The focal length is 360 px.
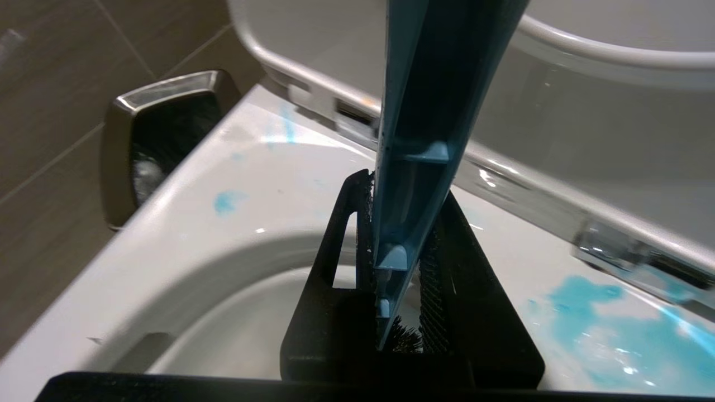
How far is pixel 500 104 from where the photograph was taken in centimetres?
18.2

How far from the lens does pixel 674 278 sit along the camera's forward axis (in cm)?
18.8

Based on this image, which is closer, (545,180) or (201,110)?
(545,180)

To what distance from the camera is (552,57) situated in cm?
14.8

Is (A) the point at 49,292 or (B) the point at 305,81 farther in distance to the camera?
(A) the point at 49,292

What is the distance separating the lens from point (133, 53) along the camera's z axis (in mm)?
471

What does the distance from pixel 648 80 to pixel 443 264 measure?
0.116 m

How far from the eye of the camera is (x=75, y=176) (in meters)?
0.486

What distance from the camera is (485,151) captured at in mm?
208

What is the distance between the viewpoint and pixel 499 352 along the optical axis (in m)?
0.070

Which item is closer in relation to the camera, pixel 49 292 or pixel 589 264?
pixel 589 264

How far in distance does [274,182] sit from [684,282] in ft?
0.790

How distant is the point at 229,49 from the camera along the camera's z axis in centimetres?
59.9

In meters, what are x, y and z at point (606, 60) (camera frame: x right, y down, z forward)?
(0.091, -0.054, 0.135)

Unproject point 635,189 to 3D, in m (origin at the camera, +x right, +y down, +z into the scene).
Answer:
(0.130, -0.007, 0.171)

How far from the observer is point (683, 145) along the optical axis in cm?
14.5

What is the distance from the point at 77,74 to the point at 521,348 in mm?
549

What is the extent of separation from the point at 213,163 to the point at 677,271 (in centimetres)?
28.5

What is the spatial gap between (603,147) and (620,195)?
2.9 centimetres

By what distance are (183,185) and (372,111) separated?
0.458 ft

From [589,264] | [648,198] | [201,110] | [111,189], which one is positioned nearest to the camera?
[648,198]

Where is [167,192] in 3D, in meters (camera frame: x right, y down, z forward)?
(-0.134, -0.008, 0.249)

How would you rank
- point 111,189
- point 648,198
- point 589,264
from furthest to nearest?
1. point 111,189
2. point 589,264
3. point 648,198
